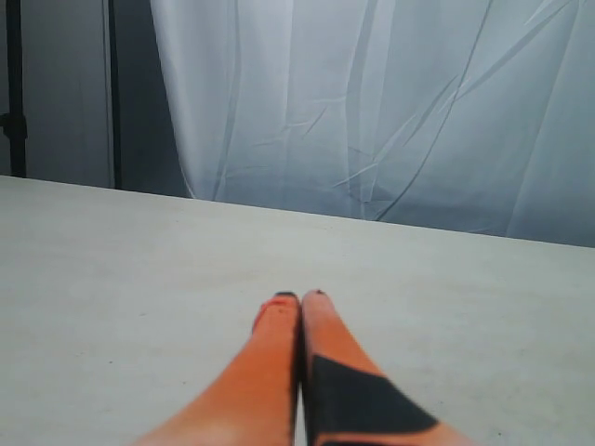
[request] The spot at pixel (382,276) and the spot at pixel (230,84): distance (cm)?
[reply] About 37.7cm.
[request] So how far away from us is the spot at pixel (397,269) in this picture (cm)?
[reply] About 59.0cm.
[request] What depth would a depth sensor at the camera report for the spot at pixel (382,276) (cm)?
[reply] About 56.8cm.
[request] How much distance separates the camera from the spot at pixel (277,192) (cm)?
[reply] About 78.6cm.
